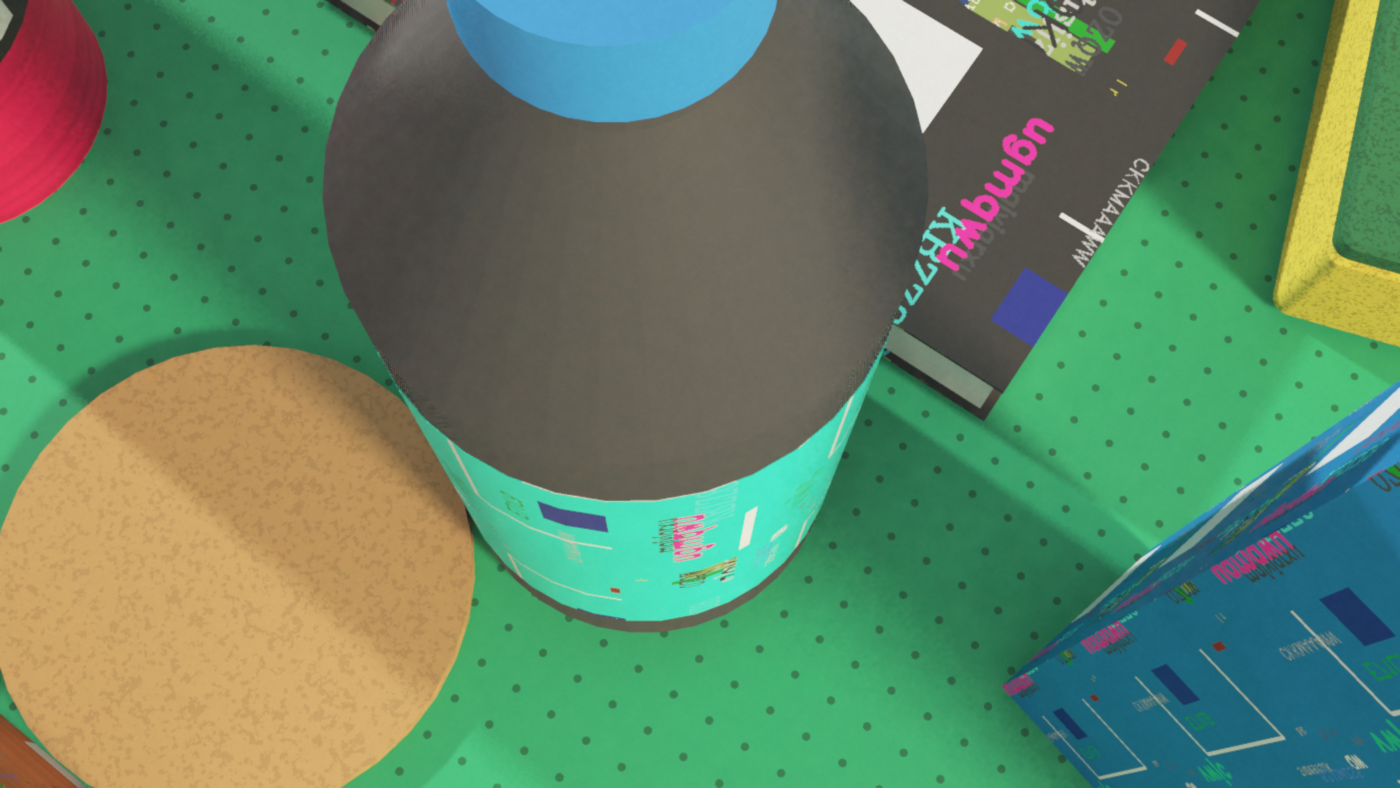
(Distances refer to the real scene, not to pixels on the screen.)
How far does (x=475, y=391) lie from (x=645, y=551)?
0.056 meters

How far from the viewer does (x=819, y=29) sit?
159 millimetres

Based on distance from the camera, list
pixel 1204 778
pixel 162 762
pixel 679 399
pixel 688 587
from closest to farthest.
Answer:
pixel 679 399, pixel 1204 778, pixel 688 587, pixel 162 762

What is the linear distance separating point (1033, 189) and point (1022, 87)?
2.2 cm

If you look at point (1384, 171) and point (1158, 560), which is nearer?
point (1158, 560)

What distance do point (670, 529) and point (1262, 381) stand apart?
0.506ft

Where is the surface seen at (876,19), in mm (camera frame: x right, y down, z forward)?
(35, -73, 305)

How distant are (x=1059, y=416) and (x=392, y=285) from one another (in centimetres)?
17.1

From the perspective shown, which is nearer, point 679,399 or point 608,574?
point 679,399

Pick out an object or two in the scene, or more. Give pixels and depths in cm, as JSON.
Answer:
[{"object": "coaster", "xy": [233, 576], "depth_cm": 28.6}]

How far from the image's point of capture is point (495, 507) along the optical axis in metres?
0.213

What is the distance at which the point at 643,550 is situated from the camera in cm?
21.4

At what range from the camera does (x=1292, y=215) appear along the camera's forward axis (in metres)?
0.310

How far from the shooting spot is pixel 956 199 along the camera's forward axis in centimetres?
29.3

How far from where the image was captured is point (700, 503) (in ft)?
0.627

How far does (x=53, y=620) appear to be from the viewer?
28.3cm

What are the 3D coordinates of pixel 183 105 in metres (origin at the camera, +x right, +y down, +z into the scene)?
(-0.106, -0.059, 0.318)

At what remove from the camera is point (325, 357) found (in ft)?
0.979
